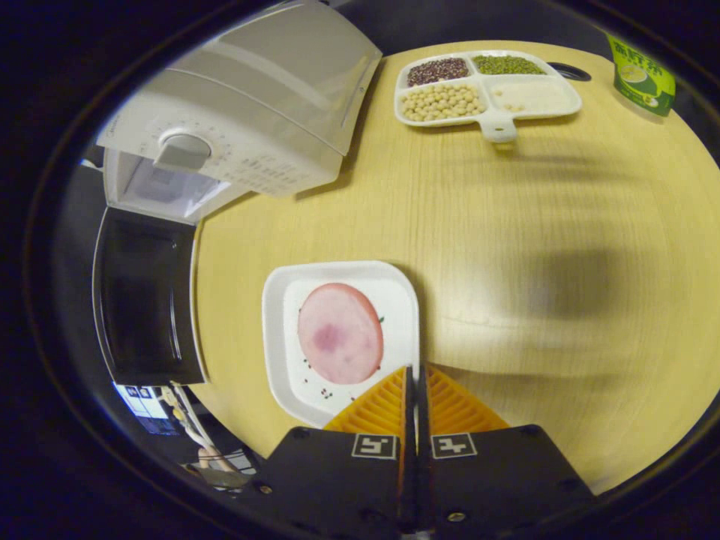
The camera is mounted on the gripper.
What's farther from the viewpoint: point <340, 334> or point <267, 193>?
point <267, 193>

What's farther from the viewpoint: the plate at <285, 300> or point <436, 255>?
the plate at <285, 300>

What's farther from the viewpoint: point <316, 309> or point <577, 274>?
point <316, 309>

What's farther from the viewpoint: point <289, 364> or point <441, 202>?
point <289, 364>

